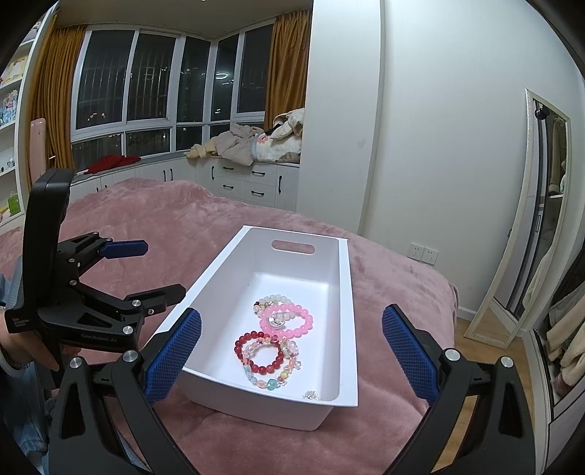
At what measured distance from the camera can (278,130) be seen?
1.459 m

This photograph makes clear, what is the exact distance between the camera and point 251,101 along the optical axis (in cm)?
216.6

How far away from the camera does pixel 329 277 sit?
1.338 ft

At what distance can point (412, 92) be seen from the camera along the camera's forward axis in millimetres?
807

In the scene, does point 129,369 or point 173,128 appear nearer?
point 129,369

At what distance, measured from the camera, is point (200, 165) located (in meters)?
2.042

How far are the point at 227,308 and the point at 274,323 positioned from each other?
73 mm

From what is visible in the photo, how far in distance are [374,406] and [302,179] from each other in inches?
44.77

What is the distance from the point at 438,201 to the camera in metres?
0.963

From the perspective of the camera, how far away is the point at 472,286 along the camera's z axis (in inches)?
38.45

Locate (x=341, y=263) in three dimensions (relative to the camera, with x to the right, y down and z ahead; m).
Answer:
(0.069, 0.029, 0.307)

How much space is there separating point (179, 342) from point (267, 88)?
2418 millimetres

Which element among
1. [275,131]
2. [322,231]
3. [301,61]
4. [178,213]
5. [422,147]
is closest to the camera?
[322,231]

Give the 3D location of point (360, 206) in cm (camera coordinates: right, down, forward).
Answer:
(34.1, -18.5, 108.1)

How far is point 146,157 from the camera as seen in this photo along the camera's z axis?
2021mm

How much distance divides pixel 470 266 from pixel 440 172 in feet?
1.803

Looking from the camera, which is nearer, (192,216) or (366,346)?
(366,346)

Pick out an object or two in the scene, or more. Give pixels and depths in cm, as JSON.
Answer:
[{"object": "pink blanket", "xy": [120, 205], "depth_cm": 61.6}, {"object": "white bin", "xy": [346, 314], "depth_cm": 21.8}]
